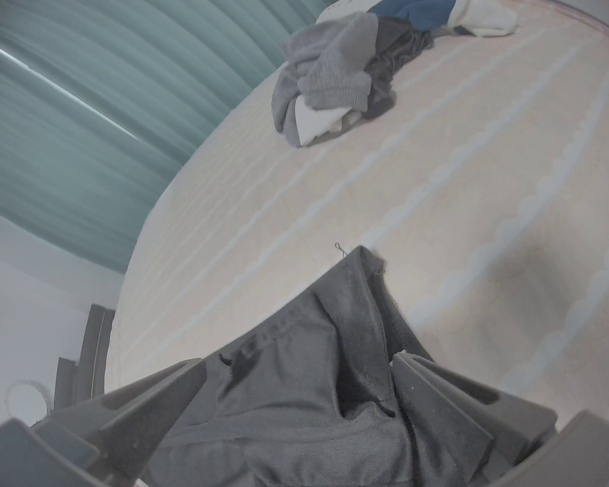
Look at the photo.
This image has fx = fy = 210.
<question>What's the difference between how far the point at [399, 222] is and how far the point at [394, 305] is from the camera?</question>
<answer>2.7 cm.</answer>
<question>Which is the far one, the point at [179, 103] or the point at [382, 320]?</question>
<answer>The point at [179, 103].</answer>
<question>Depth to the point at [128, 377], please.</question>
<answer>39.7 cm.</answer>
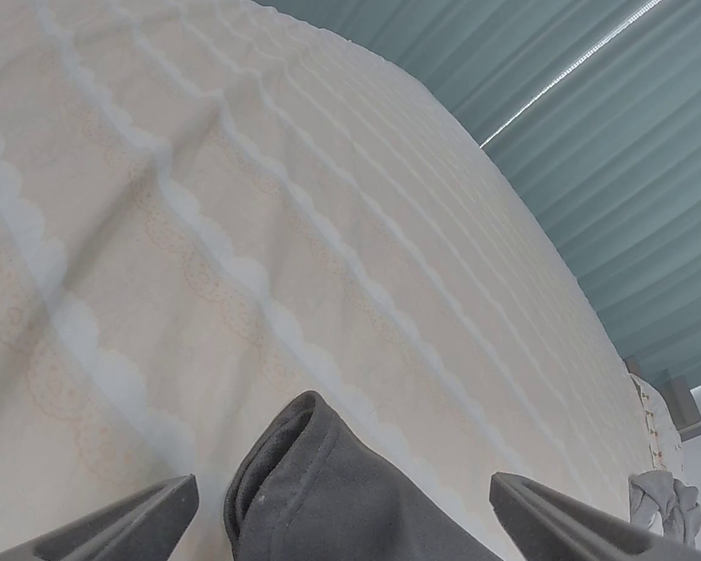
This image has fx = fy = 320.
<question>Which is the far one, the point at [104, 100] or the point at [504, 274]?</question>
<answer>The point at [504, 274].</answer>
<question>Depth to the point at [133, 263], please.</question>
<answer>12.2 cm.</answer>
